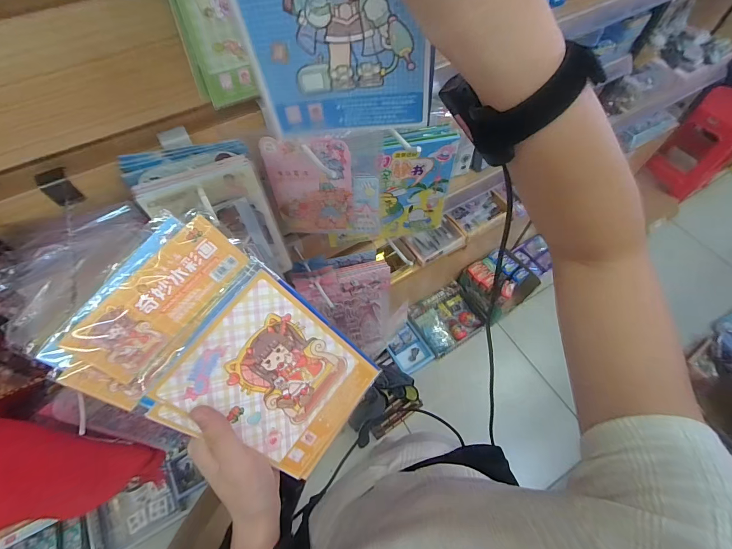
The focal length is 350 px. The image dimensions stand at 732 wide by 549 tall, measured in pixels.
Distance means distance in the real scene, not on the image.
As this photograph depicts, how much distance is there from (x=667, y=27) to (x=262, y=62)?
2.206 metres

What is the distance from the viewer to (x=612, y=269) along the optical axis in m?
0.251

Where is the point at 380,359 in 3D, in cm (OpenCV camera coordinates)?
(5.7, 33.8, 137.9)

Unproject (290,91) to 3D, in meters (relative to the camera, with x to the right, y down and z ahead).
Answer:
(-0.050, -0.121, 0.229)

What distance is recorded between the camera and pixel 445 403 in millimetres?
1498

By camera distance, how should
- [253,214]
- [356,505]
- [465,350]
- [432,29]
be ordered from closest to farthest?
[432,29] < [253,214] < [356,505] < [465,350]

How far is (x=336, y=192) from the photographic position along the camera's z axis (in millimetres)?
417

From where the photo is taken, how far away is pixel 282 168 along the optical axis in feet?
1.256

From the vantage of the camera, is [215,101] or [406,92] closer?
[406,92]

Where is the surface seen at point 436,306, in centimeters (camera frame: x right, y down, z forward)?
(33.3, 15.2, 163.9)

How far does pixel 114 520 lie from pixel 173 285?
154.9cm

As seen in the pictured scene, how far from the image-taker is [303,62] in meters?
0.214

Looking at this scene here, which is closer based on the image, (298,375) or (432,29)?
(432,29)

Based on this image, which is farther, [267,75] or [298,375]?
[298,375]

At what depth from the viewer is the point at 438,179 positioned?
18.57 inches

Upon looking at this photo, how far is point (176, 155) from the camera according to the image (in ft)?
1.147

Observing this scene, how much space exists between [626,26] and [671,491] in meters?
1.185

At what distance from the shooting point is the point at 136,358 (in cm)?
22.0

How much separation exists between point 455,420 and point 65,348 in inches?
59.25

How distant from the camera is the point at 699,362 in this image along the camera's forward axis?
1.545 metres

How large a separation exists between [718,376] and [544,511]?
187.6 cm

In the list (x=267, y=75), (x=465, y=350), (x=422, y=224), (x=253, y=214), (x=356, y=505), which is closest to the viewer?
(x=267, y=75)

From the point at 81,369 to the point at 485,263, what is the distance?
5.160 feet
